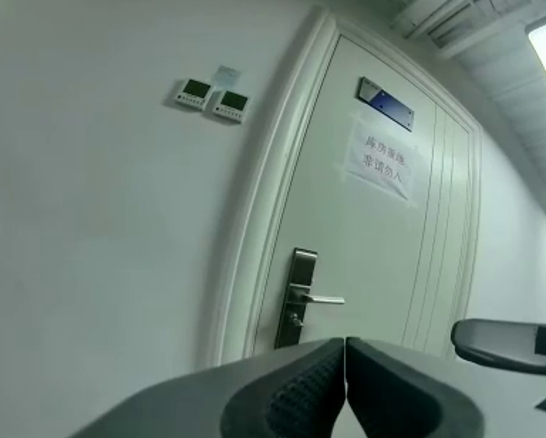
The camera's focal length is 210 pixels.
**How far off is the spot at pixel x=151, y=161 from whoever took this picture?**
Approximately 549 millimetres

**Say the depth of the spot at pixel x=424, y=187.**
Approximately 727 millimetres

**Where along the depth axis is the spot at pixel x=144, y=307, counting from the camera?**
Approximately 510 millimetres

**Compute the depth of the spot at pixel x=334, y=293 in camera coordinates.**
Approximately 615 millimetres

